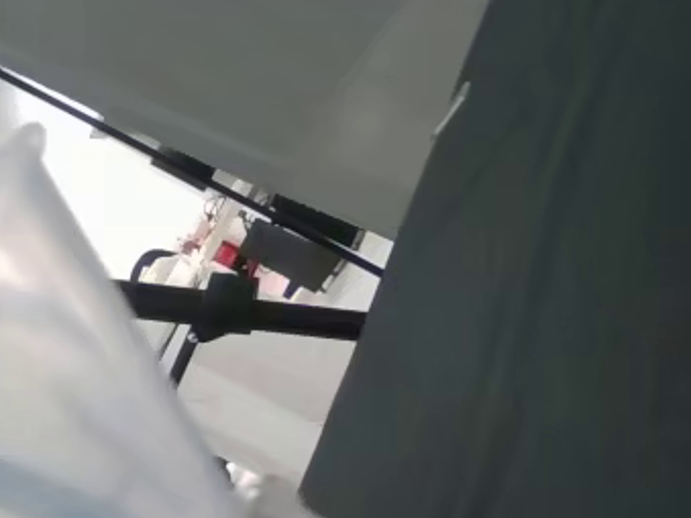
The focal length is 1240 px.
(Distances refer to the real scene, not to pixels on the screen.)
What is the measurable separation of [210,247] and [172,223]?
0.23 metres

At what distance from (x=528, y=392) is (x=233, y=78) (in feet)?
5.53

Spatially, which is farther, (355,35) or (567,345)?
(355,35)

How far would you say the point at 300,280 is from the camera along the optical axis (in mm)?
4822

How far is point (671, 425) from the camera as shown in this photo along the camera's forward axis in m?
0.27

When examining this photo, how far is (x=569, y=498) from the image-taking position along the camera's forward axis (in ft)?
0.99

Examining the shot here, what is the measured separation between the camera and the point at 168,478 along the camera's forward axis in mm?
121

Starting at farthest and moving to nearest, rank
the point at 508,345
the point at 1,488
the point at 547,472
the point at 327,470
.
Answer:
1. the point at 327,470
2. the point at 508,345
3. the point at 547,472
4. the point at 1,488

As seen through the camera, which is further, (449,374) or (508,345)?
(449,374)

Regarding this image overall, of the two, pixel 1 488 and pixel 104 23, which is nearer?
pixel 1 488

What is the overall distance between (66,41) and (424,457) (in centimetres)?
172.5

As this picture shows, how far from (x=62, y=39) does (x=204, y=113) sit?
256 mm

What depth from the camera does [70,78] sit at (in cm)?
209.4

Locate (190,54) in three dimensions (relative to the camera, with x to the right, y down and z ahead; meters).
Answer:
(-0.247, -0.328, 1.986)

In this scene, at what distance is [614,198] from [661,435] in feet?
0.41

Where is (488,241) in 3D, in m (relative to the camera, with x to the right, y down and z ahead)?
(0.060, -0.007, 0.517)

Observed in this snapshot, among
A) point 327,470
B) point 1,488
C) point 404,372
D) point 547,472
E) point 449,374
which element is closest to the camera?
point 1,488

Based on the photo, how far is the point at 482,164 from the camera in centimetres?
60.9

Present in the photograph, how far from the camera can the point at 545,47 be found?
606mm

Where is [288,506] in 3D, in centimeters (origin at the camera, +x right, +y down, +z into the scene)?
(-0.6, 2.5, 12.7)

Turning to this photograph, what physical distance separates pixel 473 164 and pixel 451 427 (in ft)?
0.76

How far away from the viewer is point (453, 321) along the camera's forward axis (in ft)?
1.66

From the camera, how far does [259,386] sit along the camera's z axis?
9.171 ft
